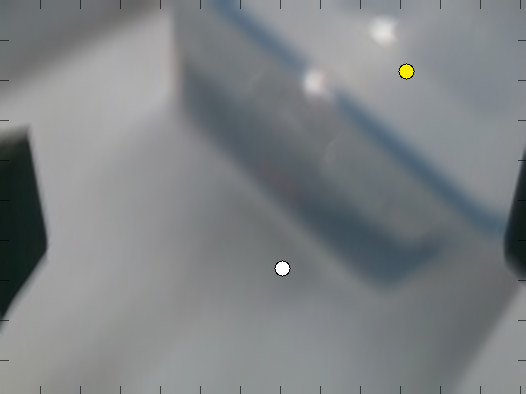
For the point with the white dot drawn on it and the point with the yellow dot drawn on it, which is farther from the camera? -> point with the white dot drawn on it
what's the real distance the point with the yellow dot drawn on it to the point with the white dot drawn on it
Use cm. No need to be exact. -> 7
